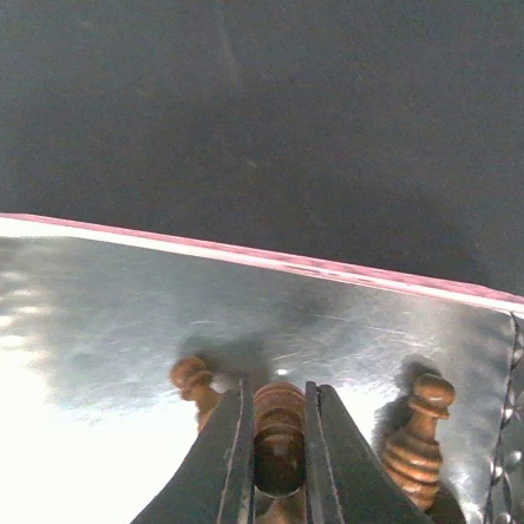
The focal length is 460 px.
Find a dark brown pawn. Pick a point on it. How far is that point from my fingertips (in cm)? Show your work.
Where the fingertips would meet: pixel (277, 412), depth: about 9.6 cm
Dark brown pawn: pixel (277, 403), depth: about 8.9 cm
Ahead = object depth - fingertip depth = 8.9 - 9.6 = -0.7 cm
Right of the fingertips: about 0.0 cm
Down from the fingertips: about -0.4 cm
Straight-line distance = sqrt(ahead^2 + right^2 + down^2) = sqrt((-0.7)^2 + 0.0^2 + (-0.4)^2) = 0.8 cm
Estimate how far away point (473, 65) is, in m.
0.140
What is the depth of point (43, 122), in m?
0.154
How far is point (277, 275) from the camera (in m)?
0.142
